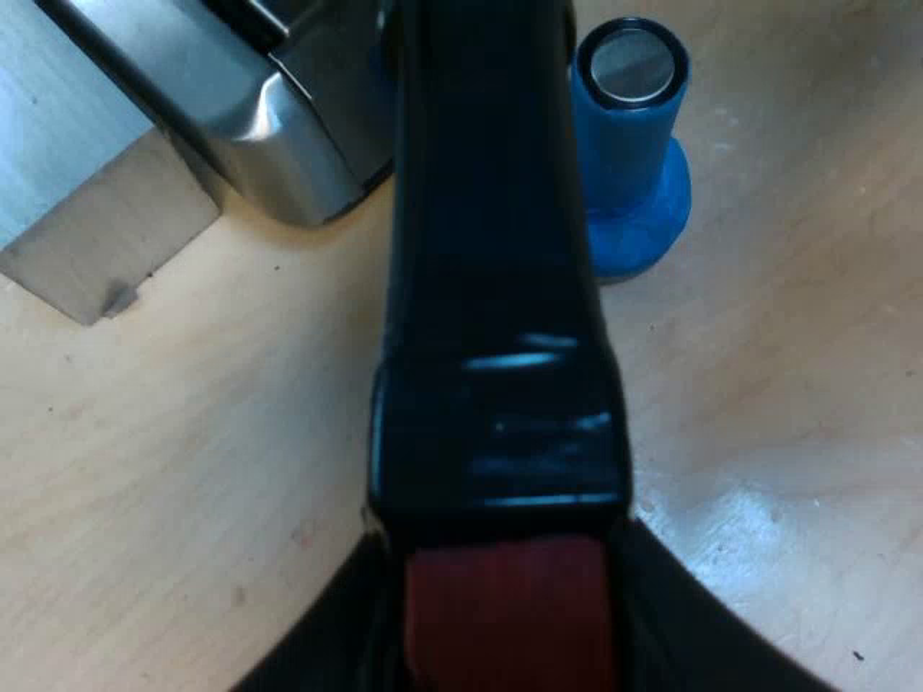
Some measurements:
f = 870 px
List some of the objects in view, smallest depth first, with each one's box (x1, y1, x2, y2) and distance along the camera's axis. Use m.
1. silver metal device: [590, 27, 675, 107], 0.192 m
2. silver metal device: [36, 0, 394, 225], 0.211 m
3. silver metal device: [0, 0, 218, 324], 0.215 m
4. blue cylindrical stand: [571, 19, 691, 280], 0.222 m

